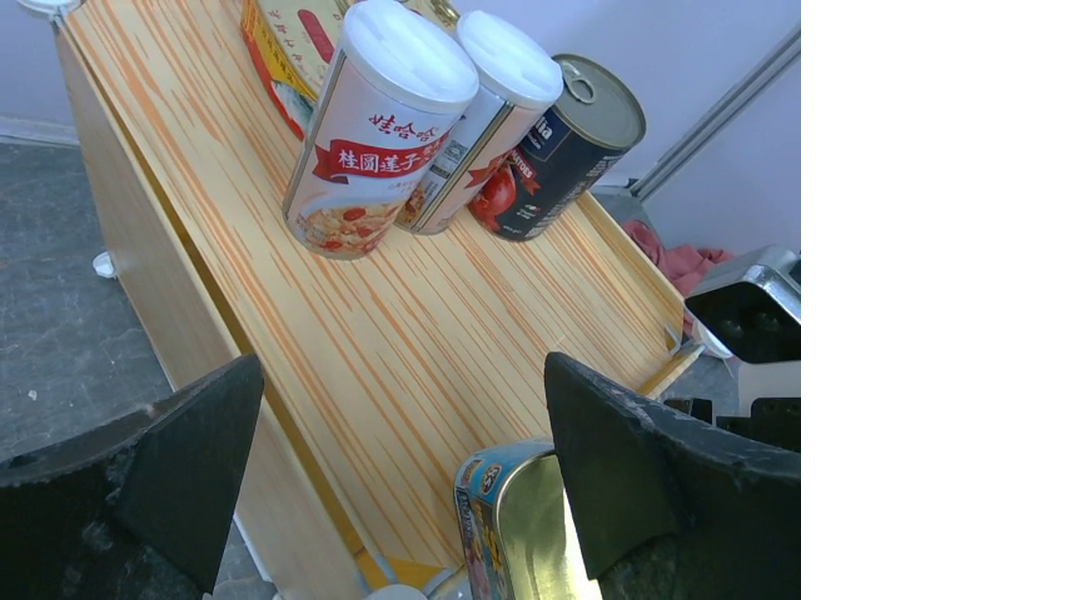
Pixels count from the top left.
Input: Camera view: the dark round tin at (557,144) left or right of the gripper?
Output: Right
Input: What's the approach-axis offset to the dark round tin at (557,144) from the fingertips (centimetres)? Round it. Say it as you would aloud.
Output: Seventeen centimetres
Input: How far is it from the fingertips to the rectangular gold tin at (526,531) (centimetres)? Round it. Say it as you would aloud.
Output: Six centimetres
